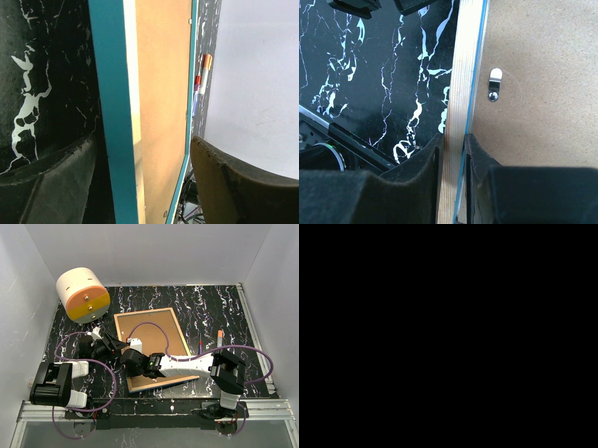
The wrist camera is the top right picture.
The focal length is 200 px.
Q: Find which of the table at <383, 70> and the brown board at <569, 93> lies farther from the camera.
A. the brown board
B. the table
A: B
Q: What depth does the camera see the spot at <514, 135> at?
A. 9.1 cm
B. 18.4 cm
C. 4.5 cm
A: B
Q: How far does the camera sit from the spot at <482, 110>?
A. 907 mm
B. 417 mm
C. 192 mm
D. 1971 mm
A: C
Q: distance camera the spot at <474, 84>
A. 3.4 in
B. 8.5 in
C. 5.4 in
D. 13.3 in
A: C
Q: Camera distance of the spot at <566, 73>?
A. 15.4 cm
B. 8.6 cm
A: A
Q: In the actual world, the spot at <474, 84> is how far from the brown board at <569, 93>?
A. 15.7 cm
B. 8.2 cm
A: B
